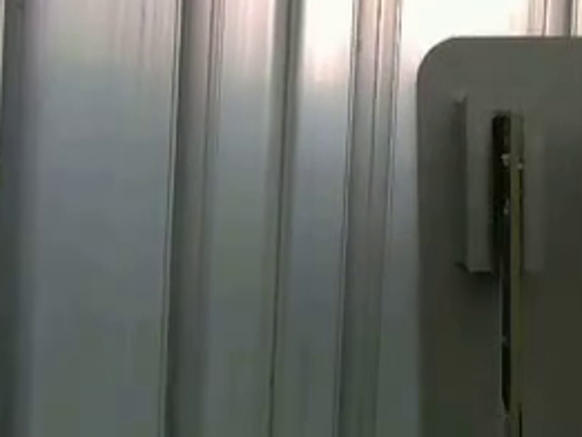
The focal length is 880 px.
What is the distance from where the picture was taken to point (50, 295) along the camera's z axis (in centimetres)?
20.7

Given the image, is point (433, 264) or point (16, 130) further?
point (16, 130)

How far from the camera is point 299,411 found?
200mm

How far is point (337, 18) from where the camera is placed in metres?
0.198

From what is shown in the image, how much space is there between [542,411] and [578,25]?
0.282 feet

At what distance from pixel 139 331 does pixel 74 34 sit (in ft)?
0.222

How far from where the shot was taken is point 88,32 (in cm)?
20.5

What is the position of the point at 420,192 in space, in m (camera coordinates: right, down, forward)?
(0.028, -0.006, 0.188)

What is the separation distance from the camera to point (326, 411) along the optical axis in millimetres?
199

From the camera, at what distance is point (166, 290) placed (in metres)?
0.203

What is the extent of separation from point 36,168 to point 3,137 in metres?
0.010

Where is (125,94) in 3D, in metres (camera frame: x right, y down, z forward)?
(-0.036, -0.028, 0.204)

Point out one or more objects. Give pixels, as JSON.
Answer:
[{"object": "ram", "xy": [509, 277]}]

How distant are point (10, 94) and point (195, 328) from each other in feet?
0.218

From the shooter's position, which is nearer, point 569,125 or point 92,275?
point 569,125

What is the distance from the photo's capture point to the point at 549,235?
18.2 cm

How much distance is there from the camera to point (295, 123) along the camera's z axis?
0.653 feet
